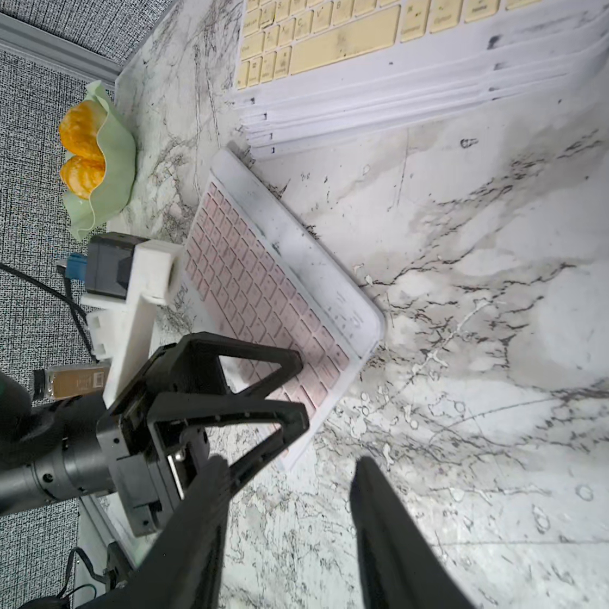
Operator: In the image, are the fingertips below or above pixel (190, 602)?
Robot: above
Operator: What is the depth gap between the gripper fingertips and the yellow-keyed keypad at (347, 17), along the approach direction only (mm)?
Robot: roughly 186 mm
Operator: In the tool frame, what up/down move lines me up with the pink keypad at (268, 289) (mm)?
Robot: down by 63 mm
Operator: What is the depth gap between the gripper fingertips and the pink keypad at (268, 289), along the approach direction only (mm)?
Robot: roughly 211 mm
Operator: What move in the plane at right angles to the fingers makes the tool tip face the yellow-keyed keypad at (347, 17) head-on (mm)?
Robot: right by 30 mm, up by 117 mm
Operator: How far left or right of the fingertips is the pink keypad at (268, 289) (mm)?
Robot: left by 22 mm
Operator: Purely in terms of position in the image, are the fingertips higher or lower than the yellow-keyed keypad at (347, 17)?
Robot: lower
